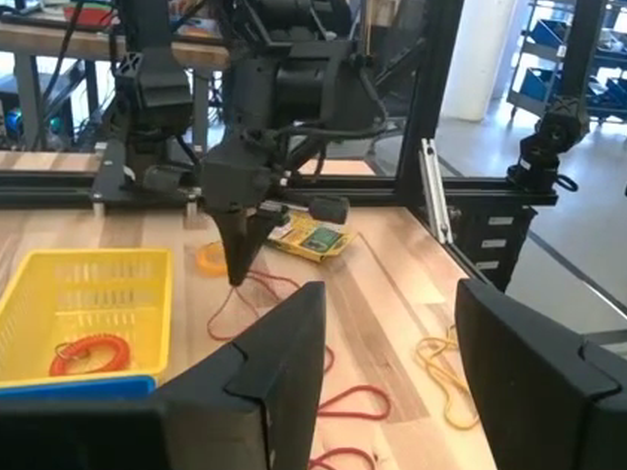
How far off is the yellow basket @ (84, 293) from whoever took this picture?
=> 41.4 cm
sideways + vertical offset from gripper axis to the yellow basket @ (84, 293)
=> left: 24.3 cm, down: 14.8 cm
